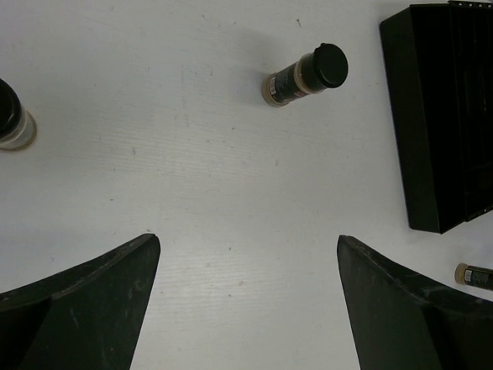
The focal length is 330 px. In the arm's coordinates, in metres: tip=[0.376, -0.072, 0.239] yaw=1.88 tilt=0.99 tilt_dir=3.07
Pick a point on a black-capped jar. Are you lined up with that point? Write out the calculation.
Black-capped jar: pixel (319, 71)
Where the gripper would land if lowered straight down: (148, 221)
Offset right in the picture ≈ 0.129 m
Offset up in the picture ≈ 0.140 m
Picture right, in the arm's axes = (cos(yaw), sin(yaw)) = (cos(1.88), sin(1.88)) = (-0.304, 0.953)
Picture up, in the arm's axes = (-sin(yaw), cos(yaw)) = (-0.953, -0.304)
Move = offset right × picture right + offset up × picture up = 0.129 × (-0.304, 0.953) + 0.140 × (-0.953, -0.304) = (-0.173, 0.080) m
Target = tip + move = (0.376, -0.072) + (-0.173, 0.080) = (0.203, 0.008) m
Length of the move = √((-0.173)² + 0.080²) = 0.191 m
Lined up (within 0.02 m)? 0.191 ≥ 0.02, so no
